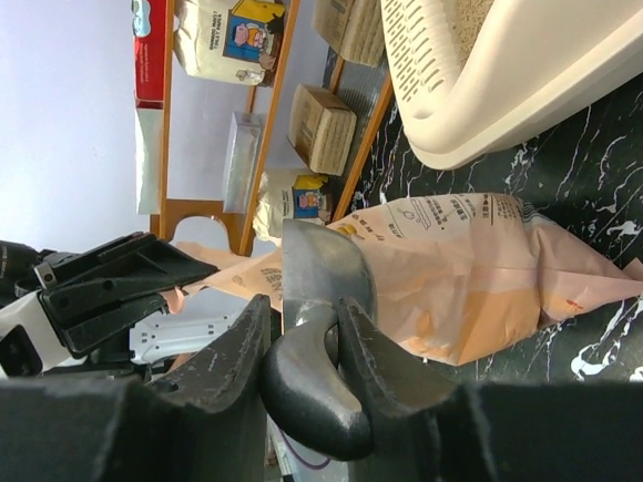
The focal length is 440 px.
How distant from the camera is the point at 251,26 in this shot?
1.710 feet

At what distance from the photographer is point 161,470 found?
45 millimetres

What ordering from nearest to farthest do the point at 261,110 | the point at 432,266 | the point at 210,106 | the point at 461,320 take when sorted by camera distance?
1. the point at 432,266
2. the point at 461,320
3. the point at 261,110
4. the point at 210,106

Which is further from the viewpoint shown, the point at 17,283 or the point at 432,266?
the point at 17,283

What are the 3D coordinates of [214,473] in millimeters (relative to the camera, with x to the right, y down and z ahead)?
(-15, 32, 59)

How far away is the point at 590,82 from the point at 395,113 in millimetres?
356

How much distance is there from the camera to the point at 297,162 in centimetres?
85.2

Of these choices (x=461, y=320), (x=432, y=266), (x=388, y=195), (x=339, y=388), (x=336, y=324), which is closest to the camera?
(x=339, y=388)

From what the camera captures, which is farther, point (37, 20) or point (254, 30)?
point (37, 20)

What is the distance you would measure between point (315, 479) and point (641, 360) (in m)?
0.710

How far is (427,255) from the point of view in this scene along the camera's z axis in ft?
0.858

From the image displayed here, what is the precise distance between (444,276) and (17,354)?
0.301 m

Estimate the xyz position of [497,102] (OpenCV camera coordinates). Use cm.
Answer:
(11.5, -9.1, 28.5)

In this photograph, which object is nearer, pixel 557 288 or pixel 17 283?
pixel 557 288

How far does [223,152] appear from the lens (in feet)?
2.910

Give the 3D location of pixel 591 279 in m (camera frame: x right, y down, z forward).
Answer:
(0.176, 0.025, 0.284)

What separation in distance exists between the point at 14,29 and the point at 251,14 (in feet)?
1.457

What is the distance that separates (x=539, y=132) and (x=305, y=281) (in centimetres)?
27.8

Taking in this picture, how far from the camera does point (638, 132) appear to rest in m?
0.297

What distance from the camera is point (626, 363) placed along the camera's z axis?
0.302m

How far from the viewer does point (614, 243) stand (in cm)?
31.1

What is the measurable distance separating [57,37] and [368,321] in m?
0.826

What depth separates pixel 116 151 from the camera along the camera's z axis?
2.702 feet
